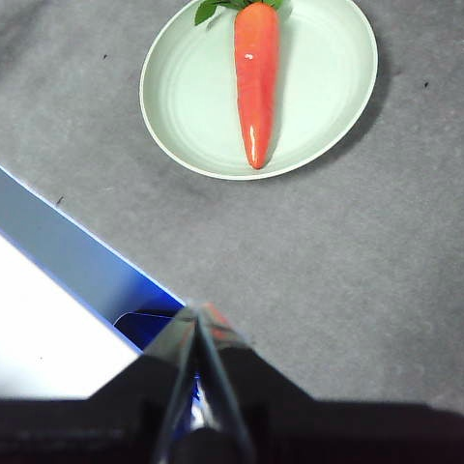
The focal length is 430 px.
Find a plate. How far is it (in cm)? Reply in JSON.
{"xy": [326, 87], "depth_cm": 36.6}
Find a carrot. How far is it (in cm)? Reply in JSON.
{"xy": [257, 79], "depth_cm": 35.2}
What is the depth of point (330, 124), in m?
0.35
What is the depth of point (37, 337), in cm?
39.3
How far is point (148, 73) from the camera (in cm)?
39.5
